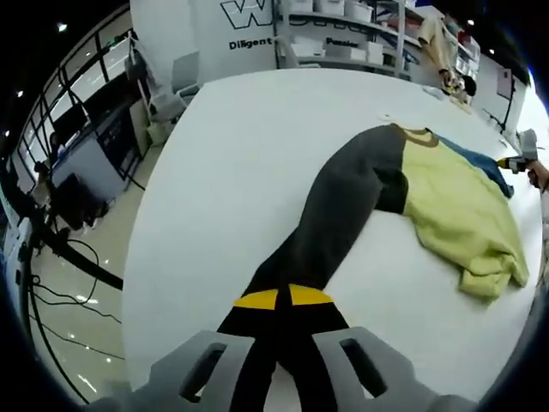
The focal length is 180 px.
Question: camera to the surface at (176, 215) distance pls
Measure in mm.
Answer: 219

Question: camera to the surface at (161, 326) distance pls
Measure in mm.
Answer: 122

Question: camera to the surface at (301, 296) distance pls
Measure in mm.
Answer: 93

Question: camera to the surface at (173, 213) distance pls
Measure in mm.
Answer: 221

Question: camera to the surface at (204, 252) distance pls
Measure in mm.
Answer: 183

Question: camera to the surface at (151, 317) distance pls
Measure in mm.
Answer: 127

